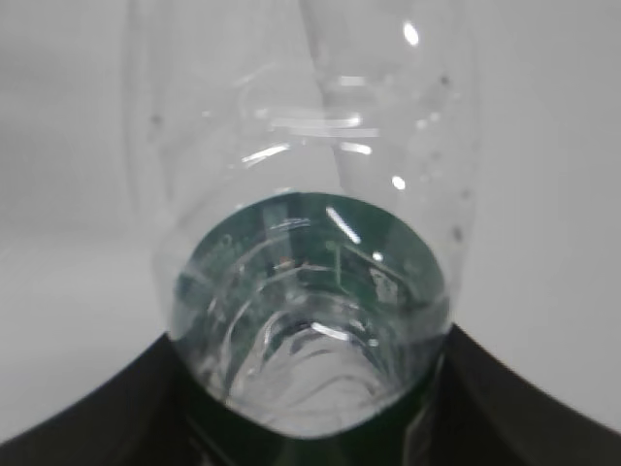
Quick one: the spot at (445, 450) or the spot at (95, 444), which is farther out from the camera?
the spot at (445, 450)
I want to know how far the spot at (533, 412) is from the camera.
7.1cm
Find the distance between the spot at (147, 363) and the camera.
8.6cm
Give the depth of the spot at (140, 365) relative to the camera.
8.6cm
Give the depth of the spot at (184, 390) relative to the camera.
8.8cm
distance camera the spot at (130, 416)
7.1cm
